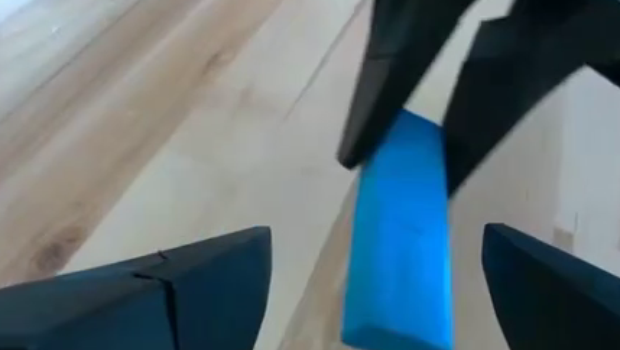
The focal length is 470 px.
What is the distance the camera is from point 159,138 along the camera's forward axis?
226 millimetres

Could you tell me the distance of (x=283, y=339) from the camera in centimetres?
17.2

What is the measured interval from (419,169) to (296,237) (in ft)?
0.236

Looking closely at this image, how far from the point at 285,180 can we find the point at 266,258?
0.380ft

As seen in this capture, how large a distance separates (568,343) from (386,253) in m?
0.054

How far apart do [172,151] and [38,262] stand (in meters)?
0.071

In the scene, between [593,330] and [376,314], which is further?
[376,314]

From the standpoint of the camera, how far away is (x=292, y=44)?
0.275 m

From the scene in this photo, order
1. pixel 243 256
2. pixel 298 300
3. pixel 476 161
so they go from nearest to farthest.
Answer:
pixel 243 256
pixel 476 161
pixel 298 300

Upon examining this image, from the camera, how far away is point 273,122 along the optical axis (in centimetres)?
23.7

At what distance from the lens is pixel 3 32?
267 millimetres

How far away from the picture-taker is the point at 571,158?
9.19 inches

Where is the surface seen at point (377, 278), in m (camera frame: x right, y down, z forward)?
(0.017, 0.026, 0.117)

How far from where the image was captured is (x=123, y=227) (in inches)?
7.71

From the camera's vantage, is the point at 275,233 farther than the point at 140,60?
No

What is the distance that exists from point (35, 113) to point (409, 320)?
0.678ft

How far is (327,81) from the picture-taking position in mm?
257

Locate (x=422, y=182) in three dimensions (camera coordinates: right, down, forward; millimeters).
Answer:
(34, 2, 141)

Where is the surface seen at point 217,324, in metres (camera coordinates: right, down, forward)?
(-0.014, 0.023, 0.074)

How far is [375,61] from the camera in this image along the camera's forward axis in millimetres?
146

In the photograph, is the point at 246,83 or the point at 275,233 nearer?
the point at 275,233

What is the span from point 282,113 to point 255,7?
95 mm

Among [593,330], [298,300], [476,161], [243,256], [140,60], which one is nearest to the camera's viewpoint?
[593,330]
